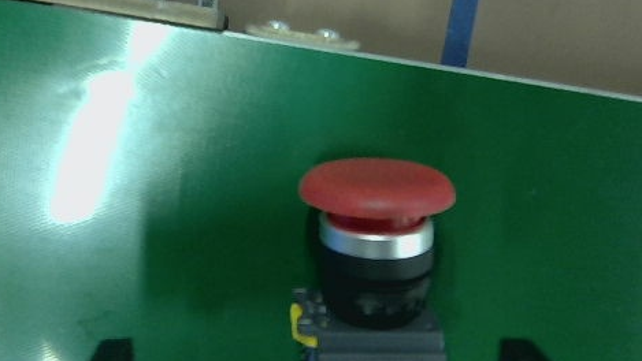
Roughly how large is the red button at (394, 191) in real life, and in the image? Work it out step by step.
True size ≈ 4.3 cm
Endpoints: (300, 184), (454, 197)
Size in the image = sqrt((454 - 300)^2 + (197 - 184)^2) = 155 px
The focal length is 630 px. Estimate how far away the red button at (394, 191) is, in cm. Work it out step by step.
Distance from the camera = focal length * true size / size in the image = 630 * 4.3 / 155 = 17.5 cm
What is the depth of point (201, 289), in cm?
18.9
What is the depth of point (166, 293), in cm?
18.9
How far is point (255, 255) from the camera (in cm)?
18.7
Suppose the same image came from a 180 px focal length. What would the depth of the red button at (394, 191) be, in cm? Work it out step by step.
Distance from the camera = focal length * true size / size in the image = 180 * 4.3 / 155 = 5.0 cm
